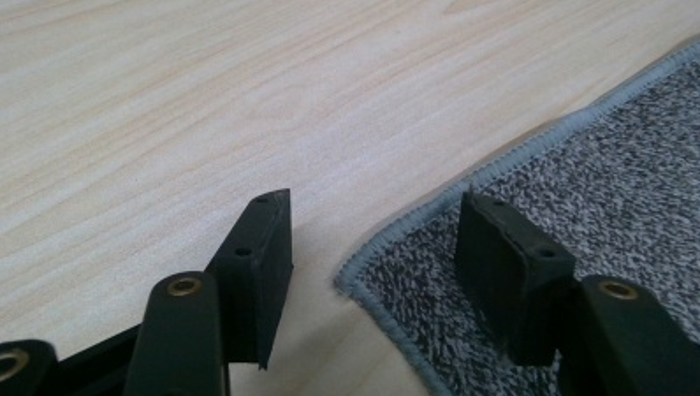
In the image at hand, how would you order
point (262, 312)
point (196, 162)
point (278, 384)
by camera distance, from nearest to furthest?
point (262, 312) → point (278, 384) → point (196, 162)

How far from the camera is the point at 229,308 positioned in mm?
71

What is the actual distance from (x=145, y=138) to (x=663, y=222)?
16.8 centimetres

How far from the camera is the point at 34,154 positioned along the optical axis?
117 mm

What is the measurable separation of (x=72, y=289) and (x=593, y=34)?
19.9 centimetres

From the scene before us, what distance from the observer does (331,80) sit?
0.440ft

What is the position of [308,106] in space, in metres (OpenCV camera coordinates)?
(-0.014, -0.031, 0.130)

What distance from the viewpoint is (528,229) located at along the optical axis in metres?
0.08

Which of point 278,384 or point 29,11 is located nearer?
point 278,384

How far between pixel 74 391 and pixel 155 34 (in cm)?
12.1

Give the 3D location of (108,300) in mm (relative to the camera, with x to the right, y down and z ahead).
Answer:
(-67, 28, 103)

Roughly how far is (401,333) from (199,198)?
0.235 ft

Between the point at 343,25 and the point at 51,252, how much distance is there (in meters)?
0.12

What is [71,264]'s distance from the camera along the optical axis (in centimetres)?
10.6

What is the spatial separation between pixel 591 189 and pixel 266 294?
0.362 ft

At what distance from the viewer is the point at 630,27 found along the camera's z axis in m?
0.15

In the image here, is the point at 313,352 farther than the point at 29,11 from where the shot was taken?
No

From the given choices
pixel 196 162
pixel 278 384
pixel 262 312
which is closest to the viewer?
pixel 262 312

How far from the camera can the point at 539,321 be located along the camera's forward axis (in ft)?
0.24

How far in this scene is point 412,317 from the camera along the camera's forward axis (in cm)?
10.7

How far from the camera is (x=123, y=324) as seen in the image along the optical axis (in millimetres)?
101

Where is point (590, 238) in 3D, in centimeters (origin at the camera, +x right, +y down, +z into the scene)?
(7.5, 1.3, 11.9)
